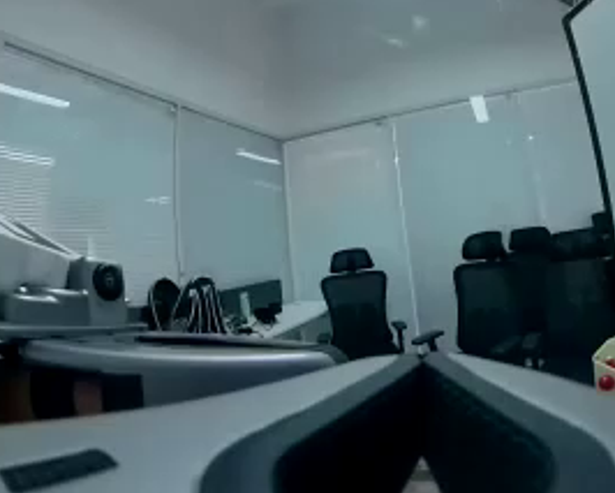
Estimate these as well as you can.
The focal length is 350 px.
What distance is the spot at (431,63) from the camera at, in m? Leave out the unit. 2.495
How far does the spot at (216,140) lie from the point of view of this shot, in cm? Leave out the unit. 266.8
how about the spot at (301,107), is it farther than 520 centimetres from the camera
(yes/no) No.
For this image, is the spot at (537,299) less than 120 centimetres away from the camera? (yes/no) No.
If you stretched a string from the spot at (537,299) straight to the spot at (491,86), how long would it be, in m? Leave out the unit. 1.696
